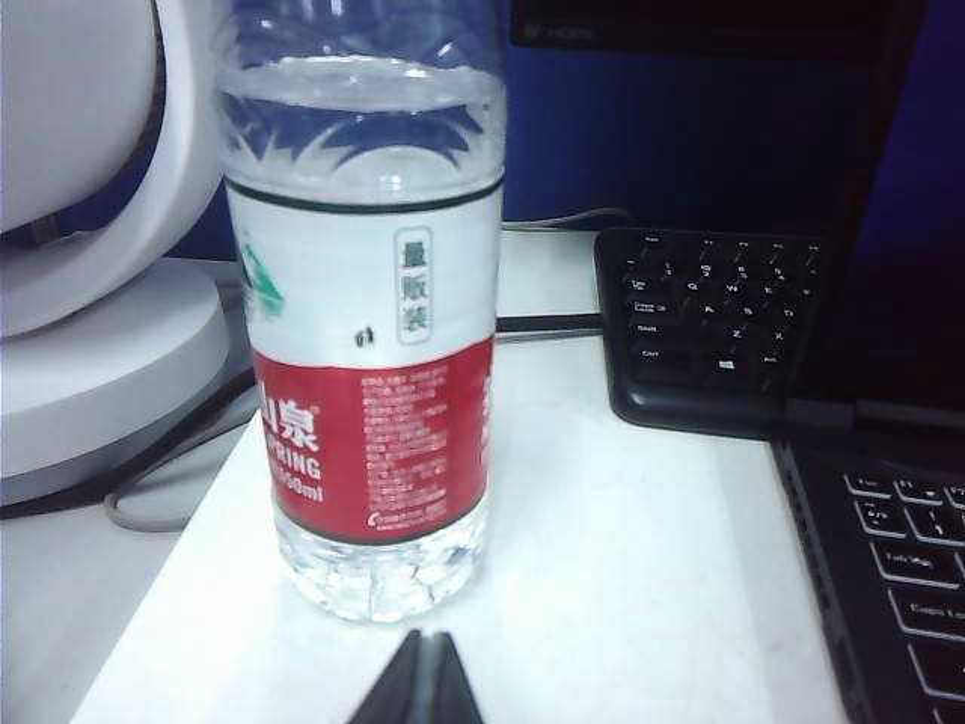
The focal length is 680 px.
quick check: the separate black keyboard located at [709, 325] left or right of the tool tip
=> right
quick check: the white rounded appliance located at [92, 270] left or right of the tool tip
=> left
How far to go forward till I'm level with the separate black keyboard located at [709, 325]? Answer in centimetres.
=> 21.9
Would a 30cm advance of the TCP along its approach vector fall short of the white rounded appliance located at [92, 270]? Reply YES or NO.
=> NO
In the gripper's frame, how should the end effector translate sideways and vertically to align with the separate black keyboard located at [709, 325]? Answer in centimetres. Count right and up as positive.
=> 10.5, -5.7
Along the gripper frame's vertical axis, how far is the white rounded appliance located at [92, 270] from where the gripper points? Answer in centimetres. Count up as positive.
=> -3.8
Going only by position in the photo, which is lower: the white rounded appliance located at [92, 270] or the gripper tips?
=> the gripper tips
